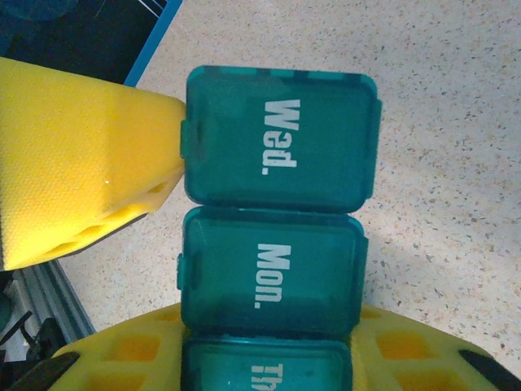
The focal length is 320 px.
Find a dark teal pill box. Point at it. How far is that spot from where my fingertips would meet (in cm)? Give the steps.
Where the fingertips would meet: pixel (266, 317), depth ≈ 9.3 cm
Dark teal pill box: pixel (275, 273), depth ≈ 6.8 cm
Forward = object depth − fingertip depth = 6.8 − 9.3 = -2.5 cm
Right of the fingertips ≈ 0.2 cm
Down from the fingertips ≈ -1.9 cm
Total distance = √(forward² + right² + down²) = √((-2.5)² + 0.2² + (-1.9)²) = 3.1 cm
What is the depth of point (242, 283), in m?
0.069
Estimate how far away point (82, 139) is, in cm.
7.5
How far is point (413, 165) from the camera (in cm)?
24.8
